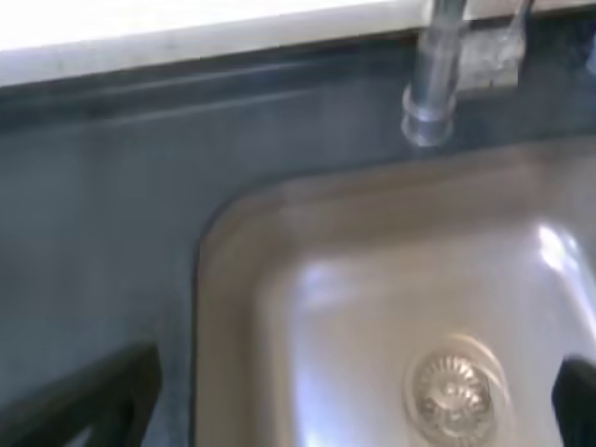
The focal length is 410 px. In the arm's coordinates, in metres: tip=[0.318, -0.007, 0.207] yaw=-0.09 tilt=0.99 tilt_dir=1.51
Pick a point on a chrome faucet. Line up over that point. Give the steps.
Chrome faucet: at (431, 75)
Going straight down, the gripper lands at: (371, 414)
Error right in the image ≈ 0.049 m
Error up in the image ≈ 0.250 m
Image right, in the arm's axes = (cos(yaw), sin(yaw)) = (cos(-0.09), sin(-0.09)) = (0.996, -0.090)
Image up, in the arm's axes = (-sin(yaw), cos(yaw)) = (0.090, 0.996)
Move = error right · image right + error up · image up = 0.049 · (0.996, -0.090) + 0.250 · (0.090, 0.996) = (0.071, 0.245) m
Target = tip + move = (0.318, -0.007) + (0.071, 0.245) = (0.389, 0.238) m
Distance to move = √(0.071² + 0.245²) = 0.255 m
Lined up to begin with (within 0.02 m)? 0.255 ≥ 0.02, so no
